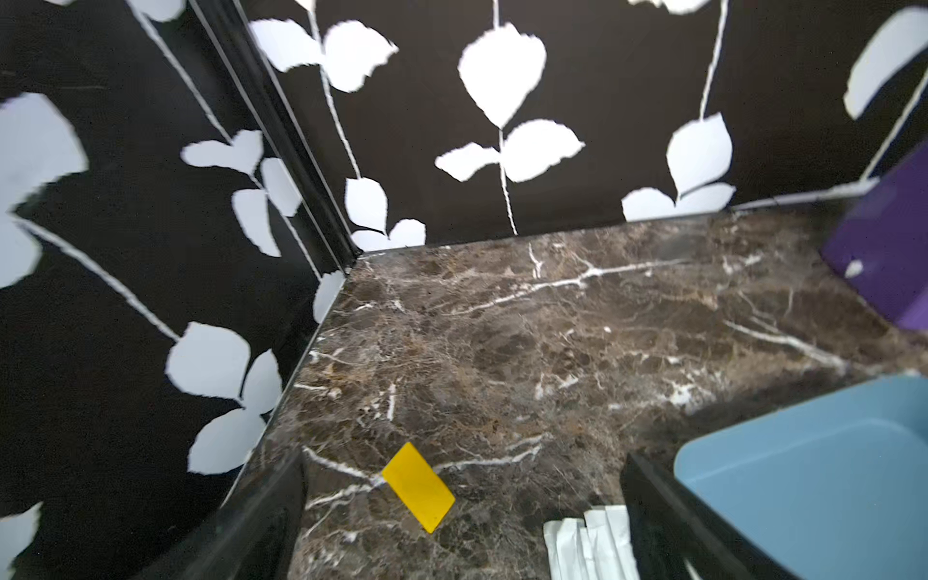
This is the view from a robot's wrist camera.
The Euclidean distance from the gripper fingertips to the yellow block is 19 cm.
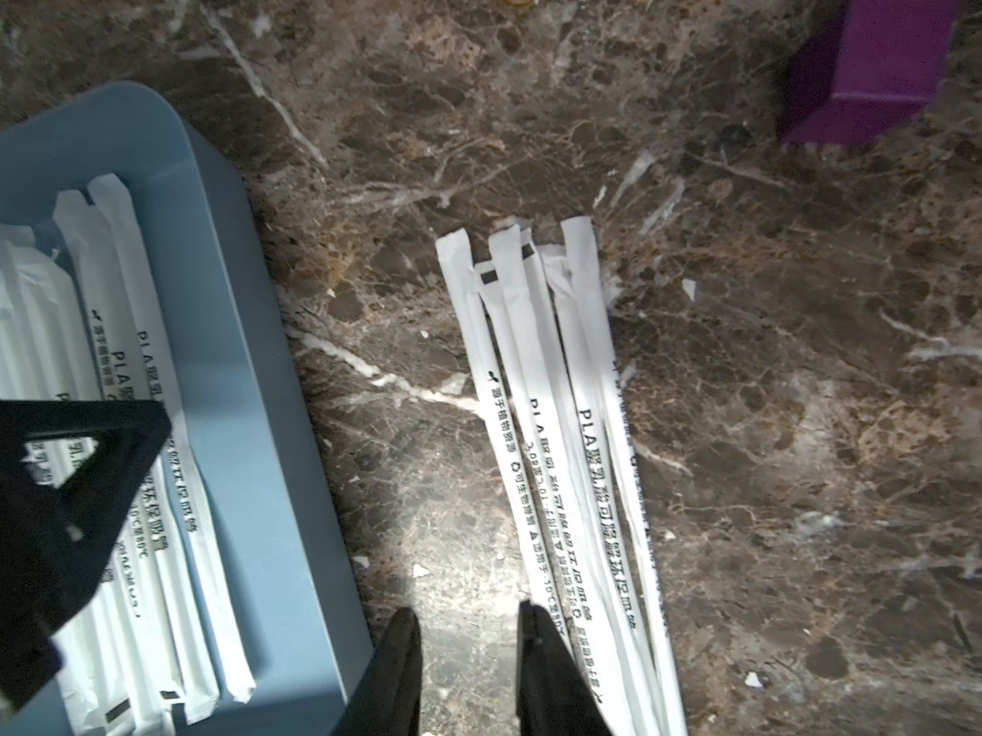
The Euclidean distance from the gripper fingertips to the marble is 17 cm.
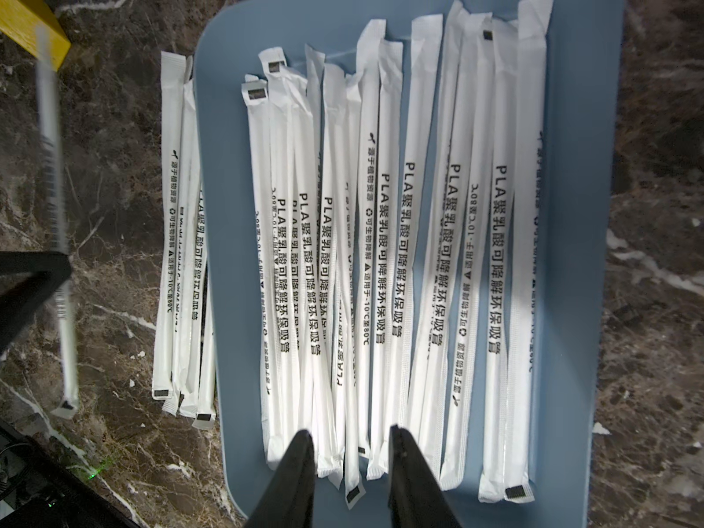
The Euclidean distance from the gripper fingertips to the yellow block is 36 cm.
